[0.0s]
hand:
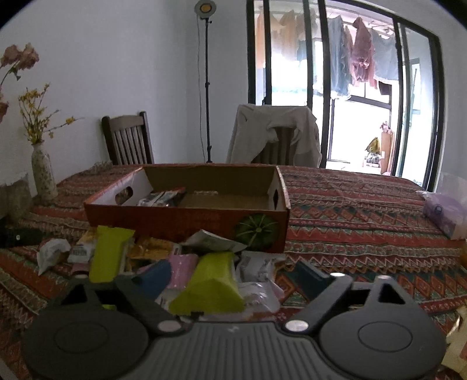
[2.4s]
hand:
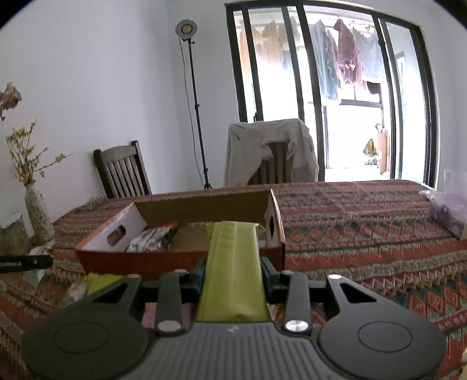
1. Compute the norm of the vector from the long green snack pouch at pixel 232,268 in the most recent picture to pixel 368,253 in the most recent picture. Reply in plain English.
A string stretched from the long green snack pouch at pixel 232,268 in the most recent picture to pixel 368,253 in the most recent picture would measure 0.31 metres.
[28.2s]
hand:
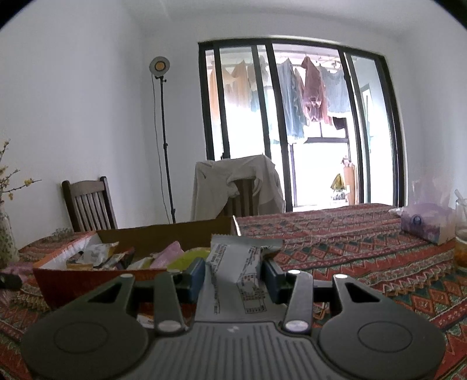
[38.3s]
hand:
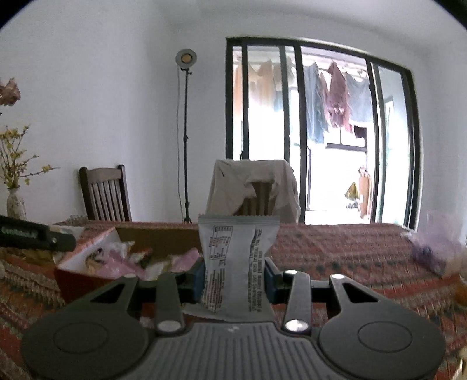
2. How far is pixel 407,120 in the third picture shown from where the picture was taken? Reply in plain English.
The camera is separated from pixel 407,120 in the third picture shown by 1.85 metres.
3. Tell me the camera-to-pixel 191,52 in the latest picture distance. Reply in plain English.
The distance from the camera to pixel 191,52 in the latest picture is 1.44 metres.
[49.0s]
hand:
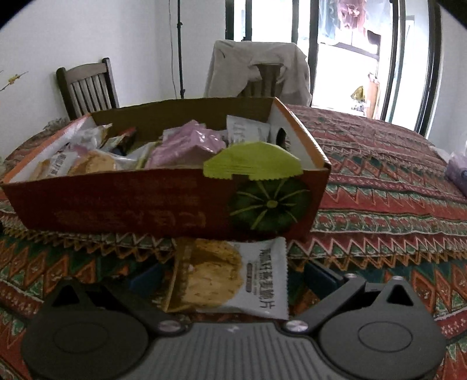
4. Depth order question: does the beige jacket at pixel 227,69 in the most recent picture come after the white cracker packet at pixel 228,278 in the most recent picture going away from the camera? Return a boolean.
true
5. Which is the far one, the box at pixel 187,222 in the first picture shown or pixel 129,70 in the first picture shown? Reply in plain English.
Between the box at pixel 187,222 in the first picture shown and pixel 129,70 in the first picture shown, the greater distance from the camera belongs to pixel 129,70 in the first picture shown.
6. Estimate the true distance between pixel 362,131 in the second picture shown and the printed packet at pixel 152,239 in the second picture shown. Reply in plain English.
Measured point to point, pixel 362,131 in the second picture shown and the printed packet at pixel 152,239 in the second picture shown are 3.89 metres apart.
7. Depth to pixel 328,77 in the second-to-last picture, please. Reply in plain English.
The distance between the lens and pixel 328,77 in the second-to-last picture is 2.38 metres.
